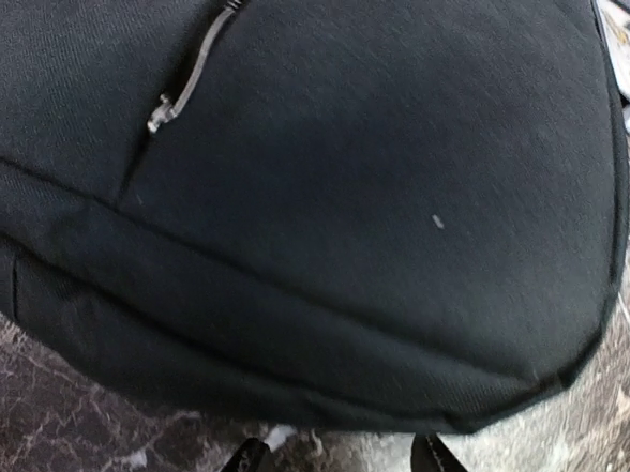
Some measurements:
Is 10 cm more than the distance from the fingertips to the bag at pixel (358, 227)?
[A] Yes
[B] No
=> [A]
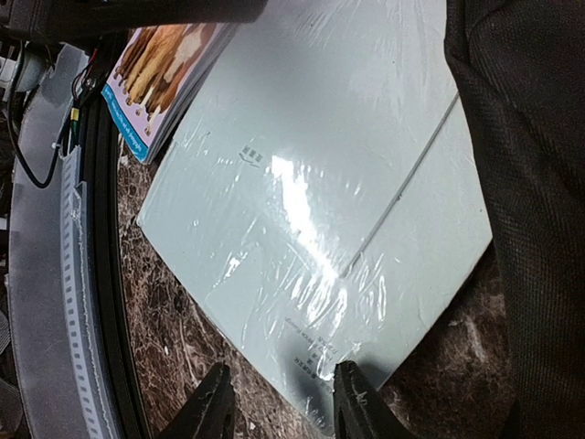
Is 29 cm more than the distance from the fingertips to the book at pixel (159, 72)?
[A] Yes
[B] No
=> [A]
